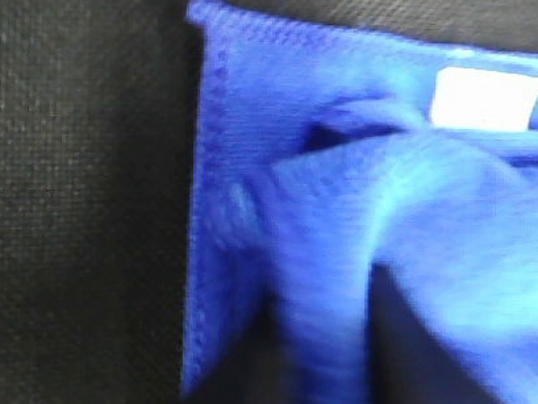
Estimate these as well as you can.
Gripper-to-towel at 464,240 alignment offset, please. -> right: 2.9 centimeters, up: 0.4 centimeters
